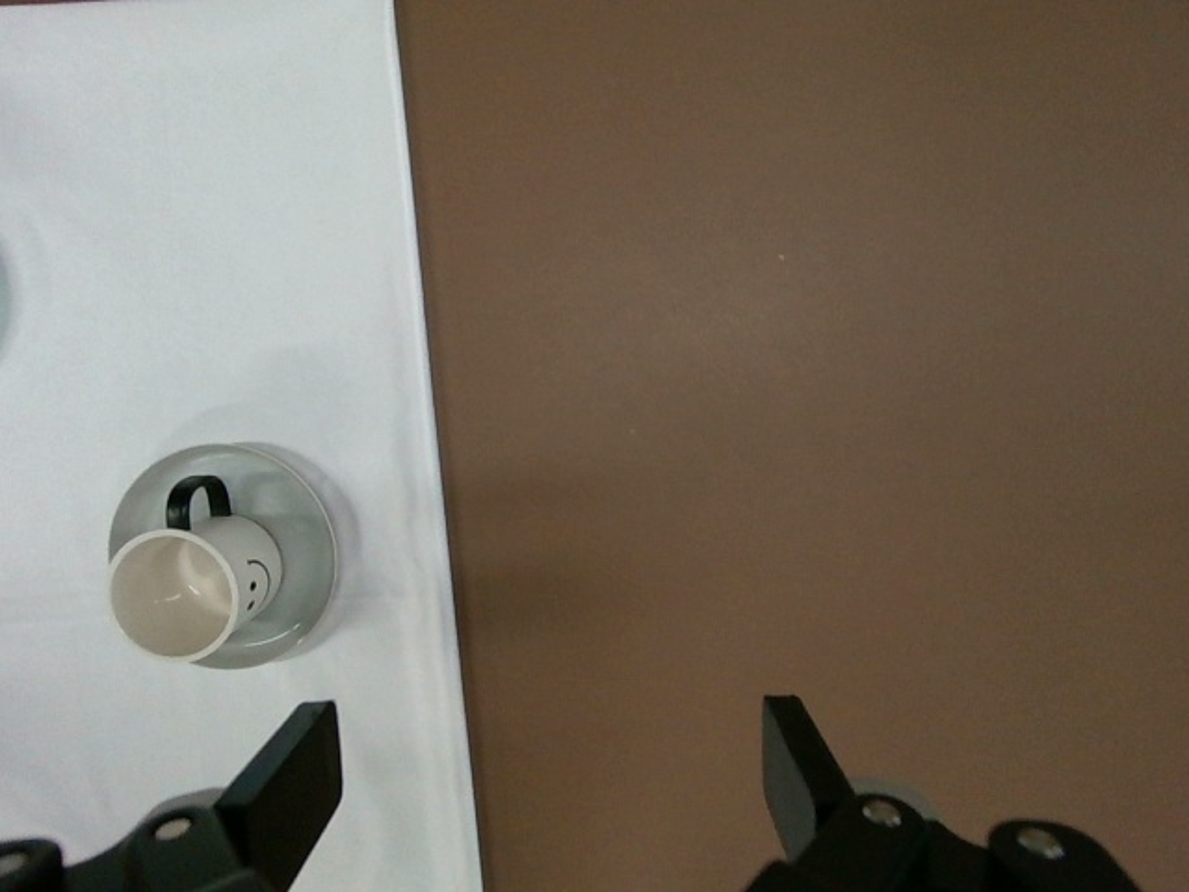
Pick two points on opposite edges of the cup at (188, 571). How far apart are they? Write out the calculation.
Real size ~ 9.3 cm
Opposite edges: (148, 531), (241, 625)
Size in pixels = sqrt((241 - 148)**2 + (625 - 531)**2) = 132 px
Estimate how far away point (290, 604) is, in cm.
58.3
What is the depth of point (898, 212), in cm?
55.0
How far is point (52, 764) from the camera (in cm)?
60.6
